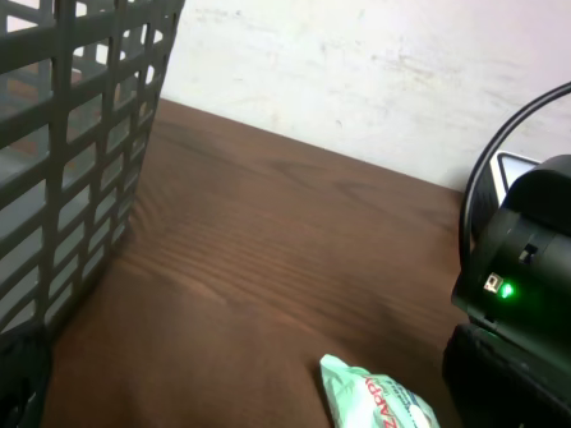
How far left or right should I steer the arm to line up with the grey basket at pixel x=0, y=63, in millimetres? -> 61 mm to the left
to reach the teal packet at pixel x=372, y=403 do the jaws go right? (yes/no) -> yes
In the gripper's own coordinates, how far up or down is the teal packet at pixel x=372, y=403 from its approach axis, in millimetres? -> 137 mm down
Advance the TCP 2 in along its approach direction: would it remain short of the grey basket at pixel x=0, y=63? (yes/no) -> no
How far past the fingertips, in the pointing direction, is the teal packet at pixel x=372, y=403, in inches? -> 3.6 in
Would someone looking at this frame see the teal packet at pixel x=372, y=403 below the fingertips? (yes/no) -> yes
